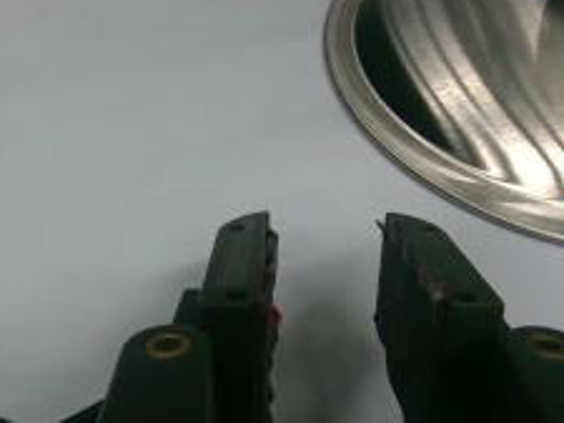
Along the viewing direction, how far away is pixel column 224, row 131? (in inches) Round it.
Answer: ~6 in
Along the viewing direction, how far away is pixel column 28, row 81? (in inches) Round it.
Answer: ~6 in
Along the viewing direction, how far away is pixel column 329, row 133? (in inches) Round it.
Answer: ~6 in
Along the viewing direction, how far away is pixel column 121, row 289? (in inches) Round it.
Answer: ~5 in
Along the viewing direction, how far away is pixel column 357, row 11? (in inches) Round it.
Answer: ~7 in
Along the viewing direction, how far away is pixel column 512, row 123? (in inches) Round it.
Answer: ~6 in
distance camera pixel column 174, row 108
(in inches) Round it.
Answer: ~6 in
